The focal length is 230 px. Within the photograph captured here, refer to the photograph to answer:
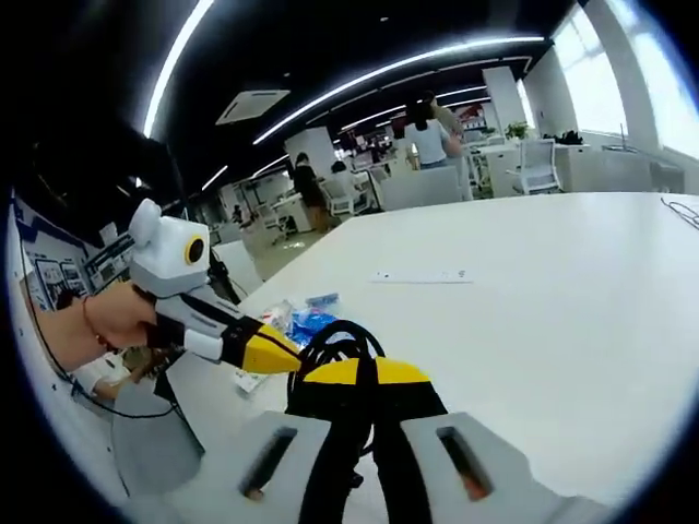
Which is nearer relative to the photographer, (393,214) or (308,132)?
(393,214)

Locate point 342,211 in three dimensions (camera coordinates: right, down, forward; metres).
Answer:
(-0.277, -0.633, 3.266)

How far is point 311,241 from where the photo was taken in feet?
12.91

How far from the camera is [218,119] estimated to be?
2.46 metres

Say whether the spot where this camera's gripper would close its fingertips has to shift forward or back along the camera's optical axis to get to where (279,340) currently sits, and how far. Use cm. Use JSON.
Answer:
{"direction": "forward", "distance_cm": 5.7}

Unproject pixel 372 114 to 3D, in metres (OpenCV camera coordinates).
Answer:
(0.281, -3.557, 5.033)

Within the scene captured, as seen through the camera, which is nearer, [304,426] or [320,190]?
[304,426]

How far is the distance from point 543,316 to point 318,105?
5393 millimetres

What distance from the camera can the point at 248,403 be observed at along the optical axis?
337mm

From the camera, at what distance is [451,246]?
0.64 meters

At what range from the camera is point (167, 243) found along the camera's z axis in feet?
0.46

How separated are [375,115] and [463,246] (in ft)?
18.45

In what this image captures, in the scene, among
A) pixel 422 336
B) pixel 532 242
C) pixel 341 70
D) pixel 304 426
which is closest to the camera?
pixel 304 426

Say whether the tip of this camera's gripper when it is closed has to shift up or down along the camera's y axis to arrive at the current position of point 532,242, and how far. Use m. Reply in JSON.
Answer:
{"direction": "up", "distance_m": 0.089}

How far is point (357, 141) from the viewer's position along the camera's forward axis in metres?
3.38

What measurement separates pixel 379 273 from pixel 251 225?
510.7 cm

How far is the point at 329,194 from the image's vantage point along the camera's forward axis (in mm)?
3373

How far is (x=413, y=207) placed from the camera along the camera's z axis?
111.0cm

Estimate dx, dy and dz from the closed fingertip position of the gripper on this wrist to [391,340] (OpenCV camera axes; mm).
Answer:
(43, 101, 276)

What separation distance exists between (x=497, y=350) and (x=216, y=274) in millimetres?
914

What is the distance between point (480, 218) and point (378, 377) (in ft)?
2.62

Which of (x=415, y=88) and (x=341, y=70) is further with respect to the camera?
(x=415, y=88)

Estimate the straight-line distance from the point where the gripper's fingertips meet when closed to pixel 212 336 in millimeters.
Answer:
124

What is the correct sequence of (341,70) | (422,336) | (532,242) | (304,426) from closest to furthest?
(304,426) < (422,336) < (532,242) < (341,70)

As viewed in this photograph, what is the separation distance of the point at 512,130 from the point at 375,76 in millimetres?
2714

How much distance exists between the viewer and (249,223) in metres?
4.98

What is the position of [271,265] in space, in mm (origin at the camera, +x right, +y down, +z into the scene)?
(-1437, 167, 3480)
